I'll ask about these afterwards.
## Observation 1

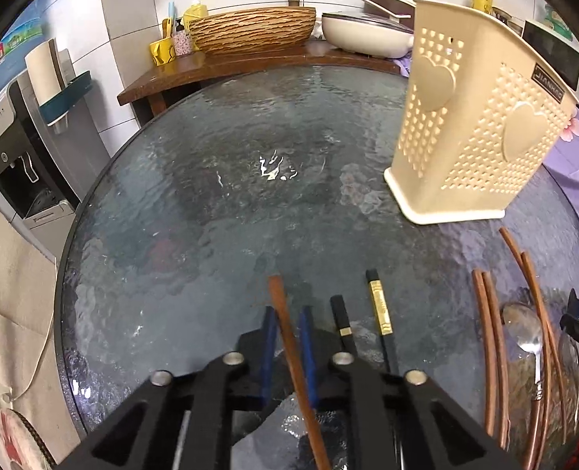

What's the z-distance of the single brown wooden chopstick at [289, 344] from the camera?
0.114 m.

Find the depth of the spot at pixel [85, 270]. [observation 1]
0.151 m.

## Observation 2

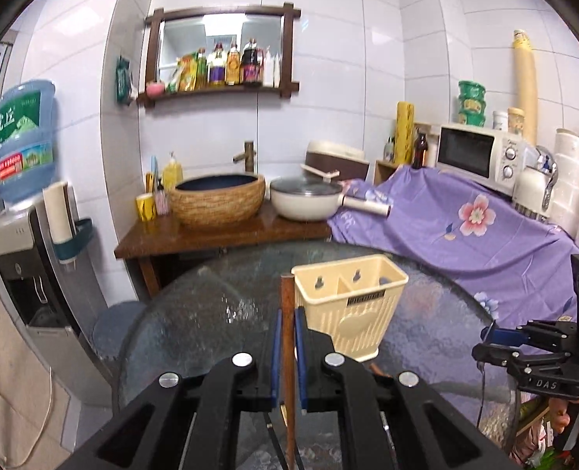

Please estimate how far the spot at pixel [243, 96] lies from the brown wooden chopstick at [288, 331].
1.183 m.

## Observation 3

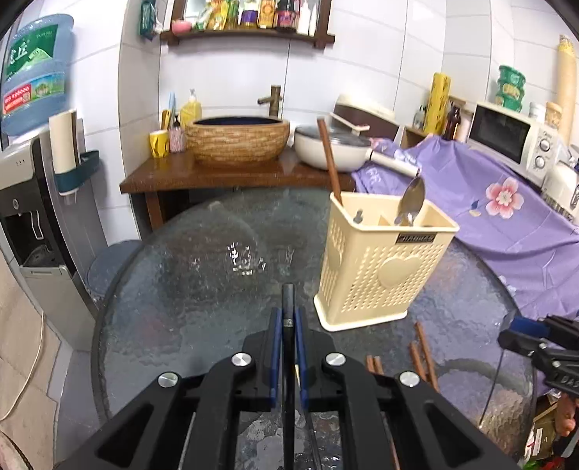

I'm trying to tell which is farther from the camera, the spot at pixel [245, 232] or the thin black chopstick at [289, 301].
The spot at pixel [245, 232].

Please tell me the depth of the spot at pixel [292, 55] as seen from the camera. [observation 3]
0.887 m.

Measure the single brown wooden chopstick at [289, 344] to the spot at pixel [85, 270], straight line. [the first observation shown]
0.186 m.

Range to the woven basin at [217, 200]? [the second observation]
0.758 m.

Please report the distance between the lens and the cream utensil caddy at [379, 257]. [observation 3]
0.222 m.

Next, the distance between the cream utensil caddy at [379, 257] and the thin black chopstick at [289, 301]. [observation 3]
0.136 m.

